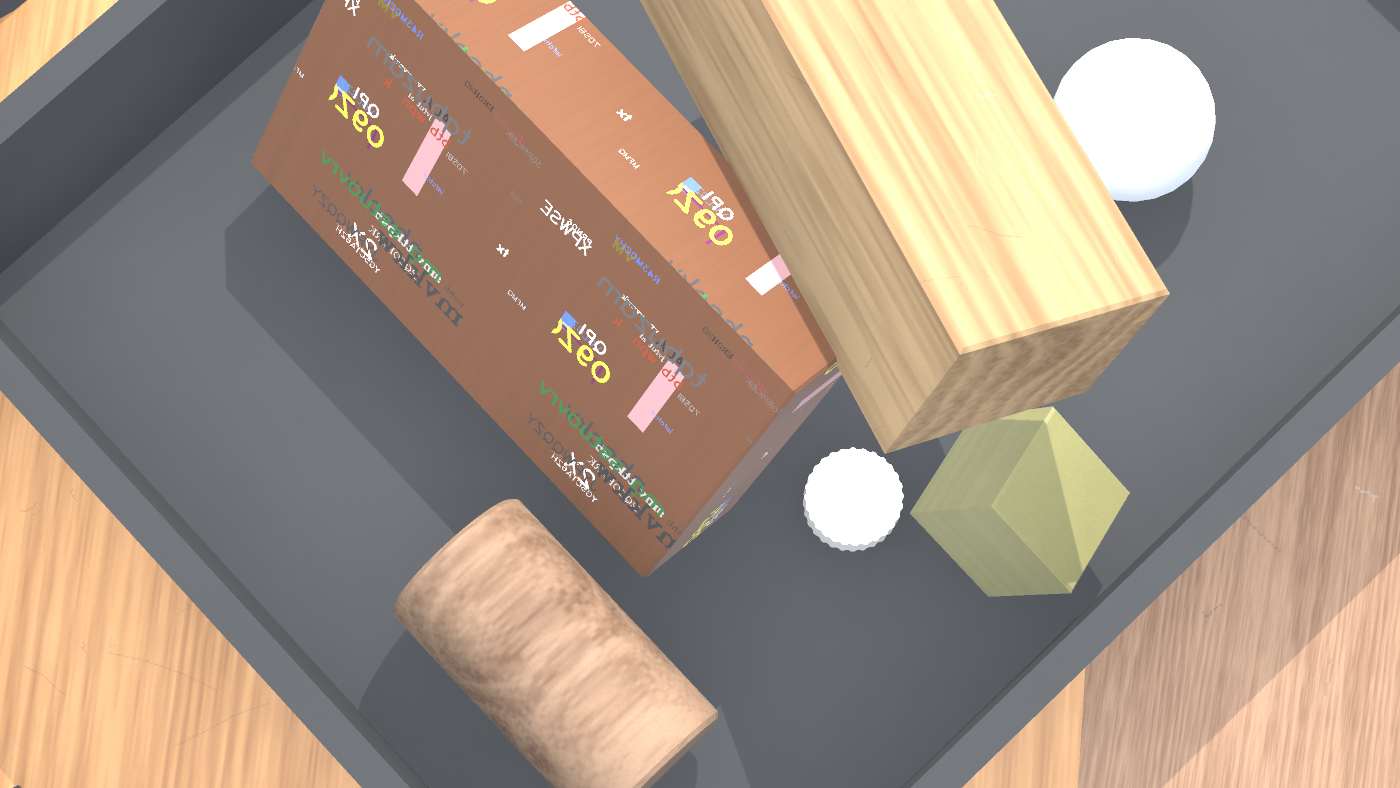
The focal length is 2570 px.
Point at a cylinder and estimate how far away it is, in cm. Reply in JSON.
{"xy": [551, 656], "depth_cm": 67.3}
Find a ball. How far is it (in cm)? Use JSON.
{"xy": [1139, 116], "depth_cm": 70.3}
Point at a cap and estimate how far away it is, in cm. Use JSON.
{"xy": [853, 499], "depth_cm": 71.5}
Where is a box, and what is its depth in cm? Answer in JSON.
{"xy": [555, 250], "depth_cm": 66.1}
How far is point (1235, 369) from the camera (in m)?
0.73
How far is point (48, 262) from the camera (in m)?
0.74
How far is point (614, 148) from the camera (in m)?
0.65
